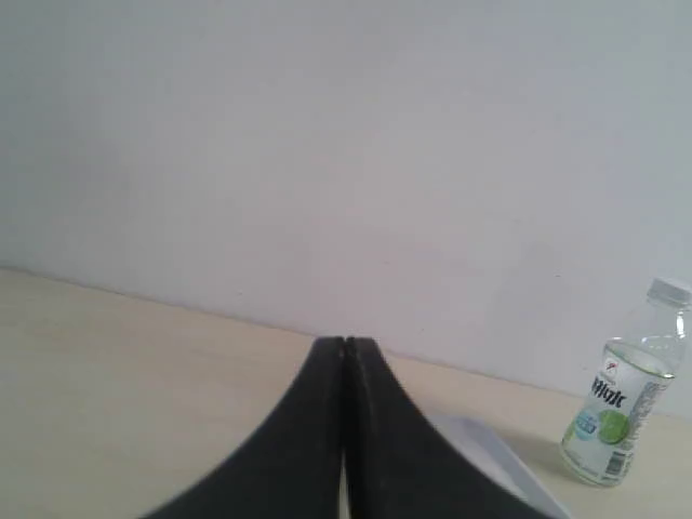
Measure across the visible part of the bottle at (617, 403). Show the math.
Physical span ≈ 22.5 cm
Edges: (581, 477), (679, 282)
Span in the image = √((679 - 581)² + (477 - 282)²) = 218 px
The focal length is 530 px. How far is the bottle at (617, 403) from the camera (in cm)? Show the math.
Depth = focal length · physical span / span in the image = 530 · 22.5 / 218 = 54.7 cm
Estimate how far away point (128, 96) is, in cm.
61.9
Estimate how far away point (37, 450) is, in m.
0.408
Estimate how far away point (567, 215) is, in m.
0.694
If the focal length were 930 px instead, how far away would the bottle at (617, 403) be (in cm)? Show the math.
Depth = focal length · physical span / span in the image = 930 · 22.5 / 218 = 96.0 cm
